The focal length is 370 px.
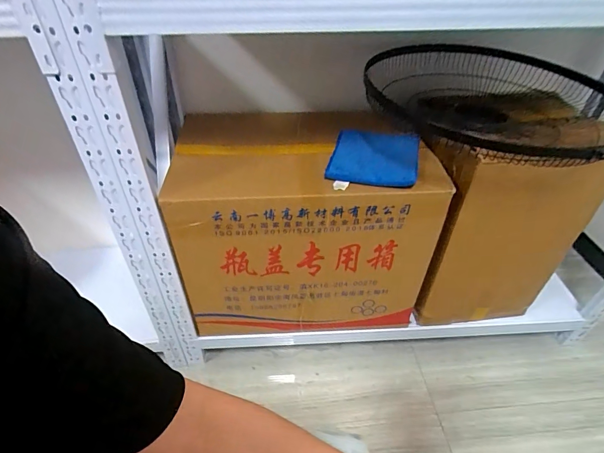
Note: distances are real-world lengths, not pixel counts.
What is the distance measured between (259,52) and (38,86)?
567mm

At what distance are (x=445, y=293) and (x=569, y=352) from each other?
0.565 metres

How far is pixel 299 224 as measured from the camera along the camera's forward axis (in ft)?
2.567

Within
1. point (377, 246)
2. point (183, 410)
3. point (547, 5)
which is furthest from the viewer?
point (377, 246)

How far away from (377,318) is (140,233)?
25.48 inches

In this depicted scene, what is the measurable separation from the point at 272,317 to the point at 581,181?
730mm

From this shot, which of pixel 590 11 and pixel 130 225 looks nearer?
pixel 590 11

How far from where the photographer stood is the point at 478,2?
569mm

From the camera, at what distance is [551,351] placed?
1.181 meters

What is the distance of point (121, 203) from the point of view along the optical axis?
721 millimetres

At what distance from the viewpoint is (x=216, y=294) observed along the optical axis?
913mm

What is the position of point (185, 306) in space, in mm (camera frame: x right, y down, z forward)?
(-302, 208, 939)

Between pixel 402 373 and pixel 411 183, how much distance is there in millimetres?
637

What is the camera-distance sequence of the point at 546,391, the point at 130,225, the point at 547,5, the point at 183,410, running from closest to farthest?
the point at 183,410
the point at 547,5
the point at 130,225
the point at 546,391

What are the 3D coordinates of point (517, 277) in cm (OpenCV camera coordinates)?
(52.4, 12.7, 92.2)

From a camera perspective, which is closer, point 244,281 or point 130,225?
point 130,225

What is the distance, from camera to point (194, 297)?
3.011 feet

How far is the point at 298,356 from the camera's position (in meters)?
1.141

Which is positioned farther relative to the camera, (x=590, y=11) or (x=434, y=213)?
(x=434, y=213)

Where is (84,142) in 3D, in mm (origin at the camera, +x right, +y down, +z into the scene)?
(-374, -143, 643)

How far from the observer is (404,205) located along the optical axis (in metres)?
0.770

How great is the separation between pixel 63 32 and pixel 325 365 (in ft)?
3.264

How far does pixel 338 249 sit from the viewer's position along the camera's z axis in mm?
834
